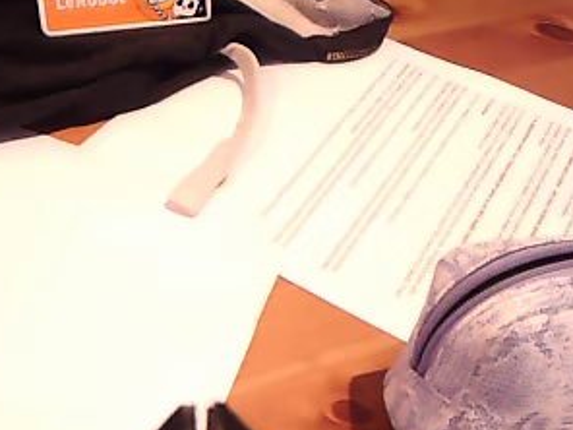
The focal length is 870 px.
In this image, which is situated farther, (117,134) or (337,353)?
(117,134)

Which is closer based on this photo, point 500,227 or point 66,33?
point 500,227

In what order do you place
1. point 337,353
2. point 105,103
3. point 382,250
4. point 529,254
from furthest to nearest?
point 105,103 > point 382,250 > point 337,353 > point 529,254

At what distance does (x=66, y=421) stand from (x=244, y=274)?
0.098m

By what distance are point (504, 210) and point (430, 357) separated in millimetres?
132

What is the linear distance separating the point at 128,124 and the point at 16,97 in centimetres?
5.7

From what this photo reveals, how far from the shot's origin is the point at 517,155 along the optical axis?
43.8 cm

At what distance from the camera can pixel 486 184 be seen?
42.0 cm

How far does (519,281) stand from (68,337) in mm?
160

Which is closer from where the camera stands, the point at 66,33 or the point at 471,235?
the point at 471,235

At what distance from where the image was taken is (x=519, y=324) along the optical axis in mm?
281

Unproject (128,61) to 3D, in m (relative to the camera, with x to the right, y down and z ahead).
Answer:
(-0.079, -0.077, 0.434)

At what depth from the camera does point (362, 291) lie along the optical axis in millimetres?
364

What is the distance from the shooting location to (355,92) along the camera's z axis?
1.486 feet

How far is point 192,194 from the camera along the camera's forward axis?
1.261ft

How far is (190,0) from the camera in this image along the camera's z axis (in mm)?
476

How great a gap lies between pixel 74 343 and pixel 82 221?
0.062 m

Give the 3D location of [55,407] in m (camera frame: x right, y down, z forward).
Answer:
(-0.082, 0.068, 0.301)

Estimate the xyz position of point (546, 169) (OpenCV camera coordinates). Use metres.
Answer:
(0.121, -0.021, 0.434)

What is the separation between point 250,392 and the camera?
1.056 feet

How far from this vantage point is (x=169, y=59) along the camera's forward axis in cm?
44.7

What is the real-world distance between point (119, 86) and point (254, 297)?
0.140 meters

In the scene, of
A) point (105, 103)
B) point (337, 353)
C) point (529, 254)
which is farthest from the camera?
point (105, 103)
